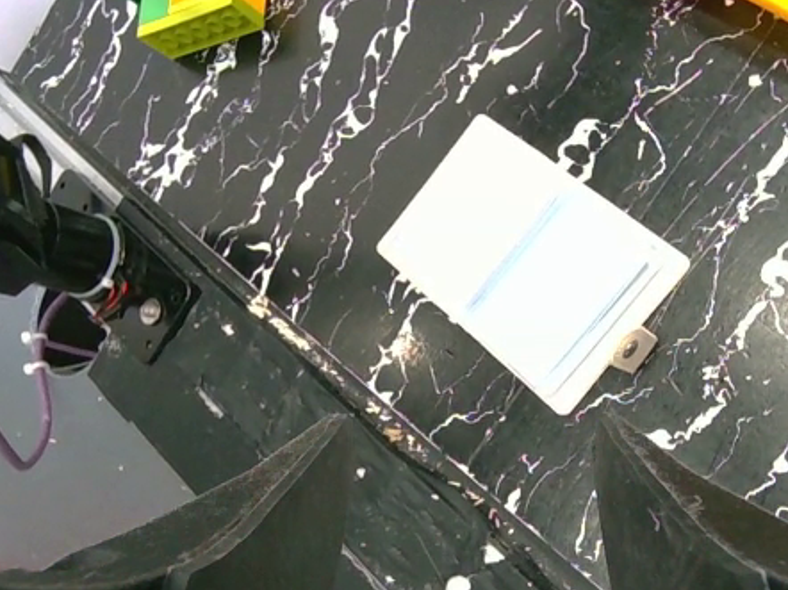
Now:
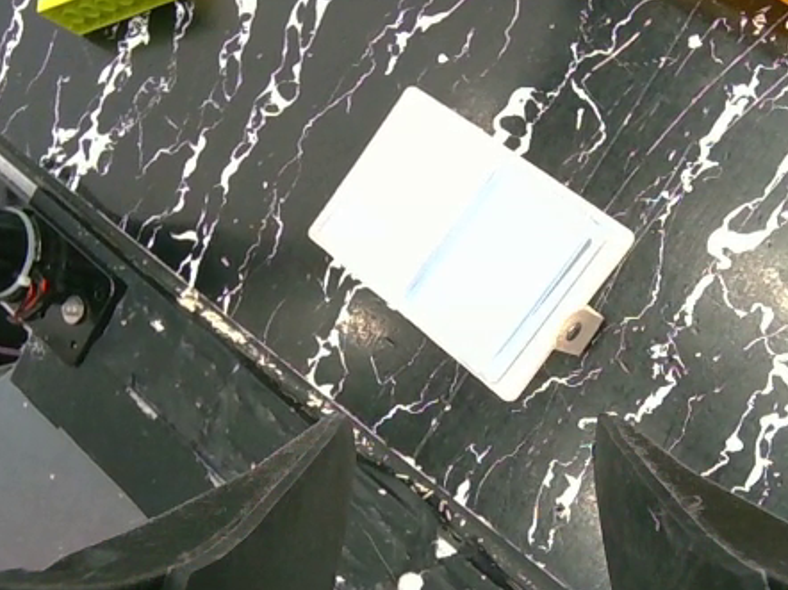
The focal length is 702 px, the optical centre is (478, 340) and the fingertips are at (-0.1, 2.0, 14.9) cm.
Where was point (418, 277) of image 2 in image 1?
[481, 291]
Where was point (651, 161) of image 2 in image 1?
[709, 191]
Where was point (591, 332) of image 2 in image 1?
[645, 351]
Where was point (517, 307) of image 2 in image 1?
[575, 325]
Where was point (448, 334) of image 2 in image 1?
[506, 348]
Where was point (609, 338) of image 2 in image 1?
[662, 358]
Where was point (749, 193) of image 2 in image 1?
out of view
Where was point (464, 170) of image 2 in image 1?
[528, 194]
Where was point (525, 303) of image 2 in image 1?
[582, 322]
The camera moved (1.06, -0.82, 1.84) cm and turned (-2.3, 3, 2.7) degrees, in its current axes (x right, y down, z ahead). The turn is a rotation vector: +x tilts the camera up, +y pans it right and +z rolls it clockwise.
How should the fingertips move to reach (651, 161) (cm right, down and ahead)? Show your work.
In image 1: (709, 191)
Lens distortion: small
Corrected for the turn = (709, 191) rotated by (2.3, -3, -2.7) degrees = (663, 154)
Parallax in x = 663 − 651 = 12 px
Pixels from centre = 663 − 478 = 185 px
Depth = (focal length × move right − pixels from centre × move ahead) / parallax = (702 × 1.06 − 185 × 1.84) / 12 = (744.12 − 340.4) / 12 = 403.72 / 12 = 33.6 cm
Right of the camera = (x − centre x) × depth / focal length = (651 − 478) × 33.6 / 702 = 8.3 cm
Down from the camera = (y − centre y) × depth / focal length = (161 − 340) × 33.6 / 702 = -8.6 cm
From the fingertips = (right, down, depth) − fingertips = (8.3, -8.6, 33.6) − (-0.1, 2.0, 14.9) = (8.4, -10.6, 18.7) cm
Would the fingertips close on that exact spot? no
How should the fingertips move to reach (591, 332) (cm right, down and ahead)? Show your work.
In image 1: (645, 351)
Lens distortion: small
Corrected for the turn = (645, 351) rotated by (2.3, -3, -2.7) degrees = (606, 316)
Parallax in y = 316 − 332 = -16 px
Pixels from centre = 316 − 340 = -24 px
Depth = (focal length × move down − pixels from centre × move ahead) / parallax = (702 × (-0.82) − (-24) × 1.84) / (-16) = (-575.64 − (-44.16)) / (-16) = -531.48 / (-16) = 33.2 cm
Right of the camera = (x − centre x) × depth / focal length = (591 − 478) × 33.2 / 702 = 5.3 cm
Down from the camera = (y − centre y) × depth / focal length = (332 − 340) × 33.2 / 702 = -0.4 cm
From the fingertips = (right, down, depth) − fingertips = (5.3, -0.4, 33.2) − (-0.1, 2.0, 14.9) = (5.4, -2.4, 18.3) cm
Would the fingertips close on that exact spot? no
